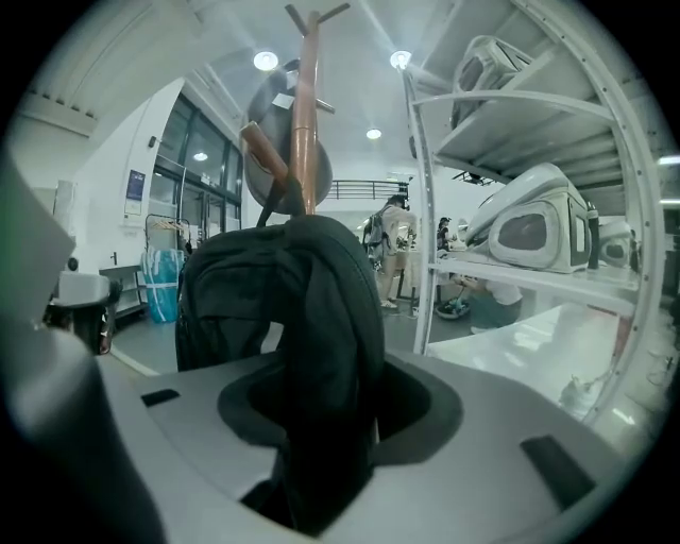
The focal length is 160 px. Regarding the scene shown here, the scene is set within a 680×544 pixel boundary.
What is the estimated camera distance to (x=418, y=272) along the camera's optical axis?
1.684m

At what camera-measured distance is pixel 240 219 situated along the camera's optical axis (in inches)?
186.01

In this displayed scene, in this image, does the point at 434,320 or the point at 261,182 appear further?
the point at 434,320

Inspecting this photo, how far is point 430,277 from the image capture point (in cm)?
53.3

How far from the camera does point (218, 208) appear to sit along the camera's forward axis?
3.634m

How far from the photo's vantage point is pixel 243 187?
15.261 feet

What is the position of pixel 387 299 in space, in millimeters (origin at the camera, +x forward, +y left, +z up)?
(2007, -627, -381)

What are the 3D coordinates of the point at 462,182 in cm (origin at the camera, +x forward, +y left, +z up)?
(343.8, -340.6, 240.8)

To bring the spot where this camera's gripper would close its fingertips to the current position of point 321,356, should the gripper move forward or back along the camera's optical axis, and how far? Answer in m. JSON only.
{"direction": "back", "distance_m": 0.032}

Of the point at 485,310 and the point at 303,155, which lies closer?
the point at 303,155

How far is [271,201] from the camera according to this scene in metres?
0.167

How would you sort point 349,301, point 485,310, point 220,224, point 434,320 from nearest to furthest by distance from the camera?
point 349,301, point 485,310, point 434,320, point 220,224

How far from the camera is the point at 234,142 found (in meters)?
3.689

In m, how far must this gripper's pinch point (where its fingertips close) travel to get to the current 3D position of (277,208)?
0.159

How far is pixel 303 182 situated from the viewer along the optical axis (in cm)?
17.2

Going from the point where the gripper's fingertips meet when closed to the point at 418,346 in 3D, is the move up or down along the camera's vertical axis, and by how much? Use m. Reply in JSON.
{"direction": "down", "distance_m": 0.259}

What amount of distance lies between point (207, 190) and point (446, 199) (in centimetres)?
620.8

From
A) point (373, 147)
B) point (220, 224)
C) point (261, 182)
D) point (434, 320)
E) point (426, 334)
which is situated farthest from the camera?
point (373, 147)

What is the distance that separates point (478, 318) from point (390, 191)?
5469 mm

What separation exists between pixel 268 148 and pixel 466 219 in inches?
177.95

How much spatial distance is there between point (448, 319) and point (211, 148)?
20.129 ft

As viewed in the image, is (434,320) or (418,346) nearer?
(418,346)

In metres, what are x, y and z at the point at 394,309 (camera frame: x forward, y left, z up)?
(1.951, -0.713, -0.511)

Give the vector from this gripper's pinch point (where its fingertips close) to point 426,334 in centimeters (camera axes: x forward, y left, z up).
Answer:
(45.2, -35.1, -20.0)

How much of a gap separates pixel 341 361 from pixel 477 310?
5.856 feet

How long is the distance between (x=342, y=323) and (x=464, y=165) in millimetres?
802

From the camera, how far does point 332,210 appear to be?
5.430 meters
